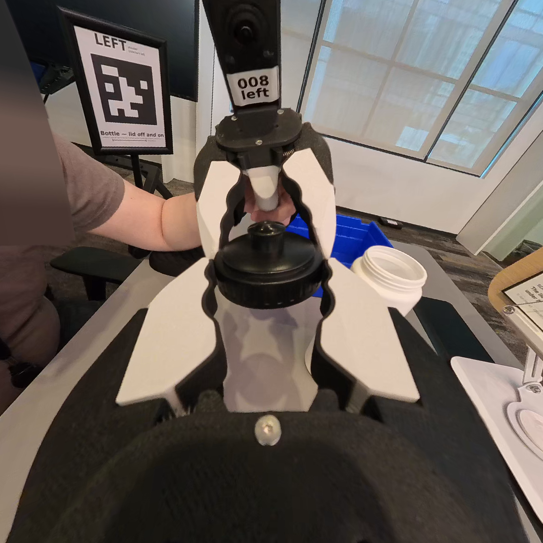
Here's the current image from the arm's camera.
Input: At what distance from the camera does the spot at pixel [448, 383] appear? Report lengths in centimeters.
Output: 6.4 centimeters.
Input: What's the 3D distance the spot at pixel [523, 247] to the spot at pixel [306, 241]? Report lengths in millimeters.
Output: 4324 millimeters.
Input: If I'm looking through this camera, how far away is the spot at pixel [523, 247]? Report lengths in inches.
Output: 116.6 inches.
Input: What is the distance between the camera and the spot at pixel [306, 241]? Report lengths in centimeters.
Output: 13.4 centimeters.
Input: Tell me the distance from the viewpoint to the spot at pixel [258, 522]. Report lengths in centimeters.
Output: 3.8 centimeters.
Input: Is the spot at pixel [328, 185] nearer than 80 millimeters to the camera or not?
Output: No.
